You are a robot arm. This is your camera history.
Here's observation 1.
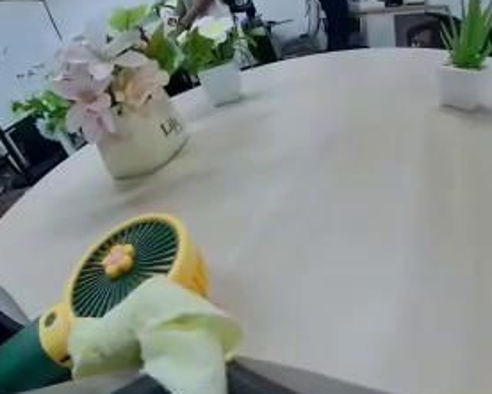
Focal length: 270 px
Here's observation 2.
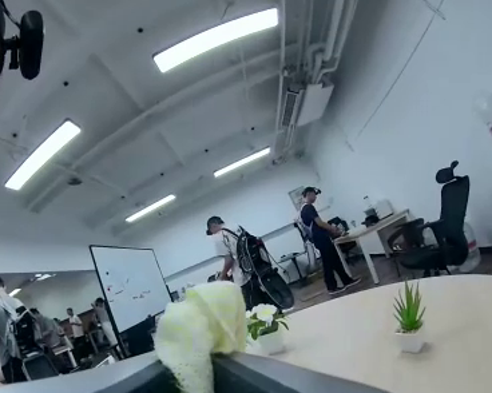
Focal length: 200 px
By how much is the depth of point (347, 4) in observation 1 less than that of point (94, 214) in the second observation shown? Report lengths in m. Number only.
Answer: 1.605
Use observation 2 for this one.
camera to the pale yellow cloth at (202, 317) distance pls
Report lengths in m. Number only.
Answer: 0.085
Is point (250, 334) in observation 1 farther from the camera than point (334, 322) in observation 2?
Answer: no
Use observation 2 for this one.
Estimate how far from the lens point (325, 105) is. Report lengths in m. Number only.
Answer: 3.861
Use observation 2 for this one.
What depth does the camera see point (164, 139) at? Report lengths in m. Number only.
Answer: 3.581
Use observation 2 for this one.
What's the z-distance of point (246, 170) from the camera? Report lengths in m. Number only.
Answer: 5.608
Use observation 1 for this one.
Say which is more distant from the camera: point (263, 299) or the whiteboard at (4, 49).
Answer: whiteboard at (4, 49)
